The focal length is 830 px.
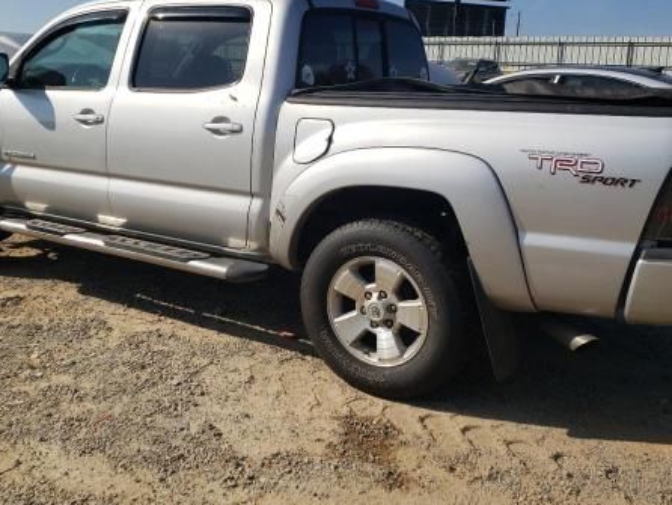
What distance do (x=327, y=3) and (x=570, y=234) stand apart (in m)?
2.06

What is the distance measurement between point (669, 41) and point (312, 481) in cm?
2653

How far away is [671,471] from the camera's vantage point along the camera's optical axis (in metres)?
3.53

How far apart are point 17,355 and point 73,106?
162cm

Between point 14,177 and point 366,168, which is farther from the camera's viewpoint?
point 14,177

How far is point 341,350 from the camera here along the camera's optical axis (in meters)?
4.14

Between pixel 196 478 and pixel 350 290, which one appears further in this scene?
pixel 350 290

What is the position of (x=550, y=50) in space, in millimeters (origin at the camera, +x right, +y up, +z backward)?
(7526, 7103, -29431)

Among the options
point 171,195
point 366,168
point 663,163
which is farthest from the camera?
point 171,195

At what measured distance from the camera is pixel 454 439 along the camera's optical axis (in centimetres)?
372

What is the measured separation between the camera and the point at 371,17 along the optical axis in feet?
16.8

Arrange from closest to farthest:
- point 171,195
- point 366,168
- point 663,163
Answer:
point 663,163
point 366,168
point 171,195

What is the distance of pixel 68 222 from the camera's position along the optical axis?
17.5 feet

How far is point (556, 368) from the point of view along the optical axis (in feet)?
15.0

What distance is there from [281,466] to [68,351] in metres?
1.67

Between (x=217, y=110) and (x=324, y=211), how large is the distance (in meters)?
0.80

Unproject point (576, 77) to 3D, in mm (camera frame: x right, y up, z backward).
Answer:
(2822, 2061, -9888)

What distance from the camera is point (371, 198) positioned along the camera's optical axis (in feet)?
13.5

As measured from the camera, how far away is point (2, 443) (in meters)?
3.45

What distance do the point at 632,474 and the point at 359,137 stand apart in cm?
187

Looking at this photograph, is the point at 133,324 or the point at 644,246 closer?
the point at 644,246

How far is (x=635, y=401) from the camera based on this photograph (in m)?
4.20

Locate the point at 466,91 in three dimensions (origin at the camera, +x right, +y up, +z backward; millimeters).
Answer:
(663, 824, -4255)
